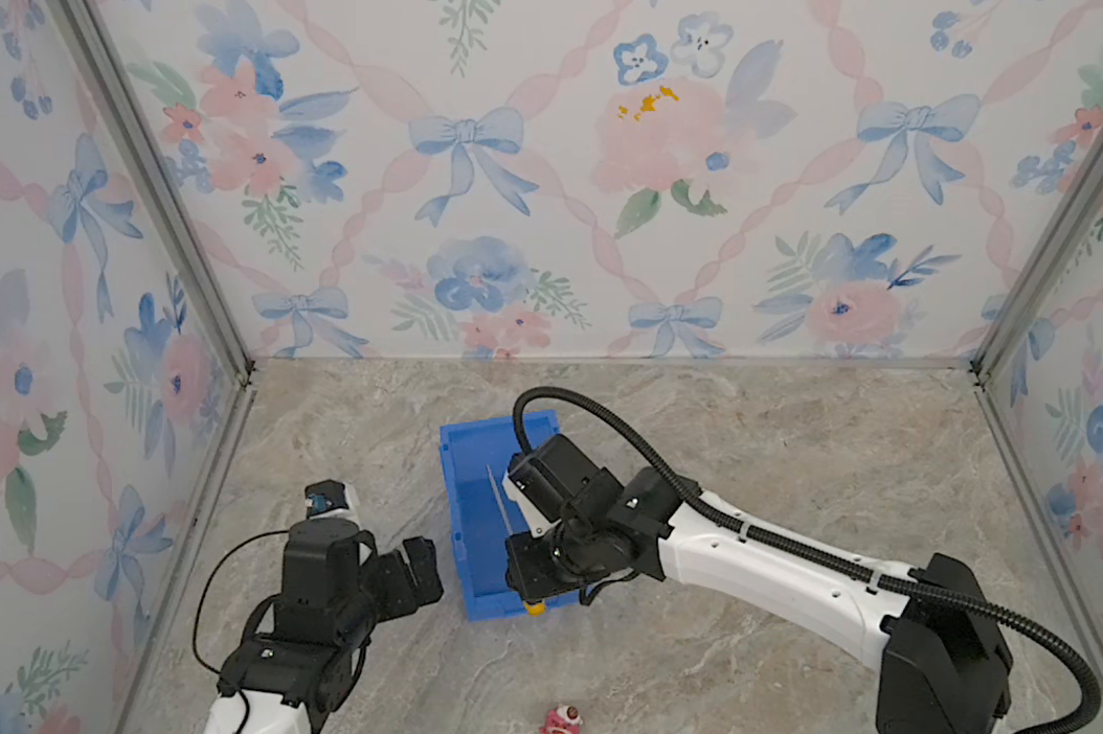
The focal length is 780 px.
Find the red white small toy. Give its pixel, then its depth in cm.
(562, 731), 82.9 cm
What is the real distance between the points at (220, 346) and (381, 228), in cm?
33.6
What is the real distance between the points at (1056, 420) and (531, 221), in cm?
78.2
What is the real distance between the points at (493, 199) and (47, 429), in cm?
58.5
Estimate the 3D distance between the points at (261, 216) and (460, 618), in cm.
60.4
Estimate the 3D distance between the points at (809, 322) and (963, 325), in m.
0.239
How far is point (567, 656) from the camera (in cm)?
92.7
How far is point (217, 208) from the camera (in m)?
1.041
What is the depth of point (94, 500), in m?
0.909
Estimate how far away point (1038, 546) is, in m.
1.039
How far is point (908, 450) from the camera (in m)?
1.122
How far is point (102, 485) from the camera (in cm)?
90.0
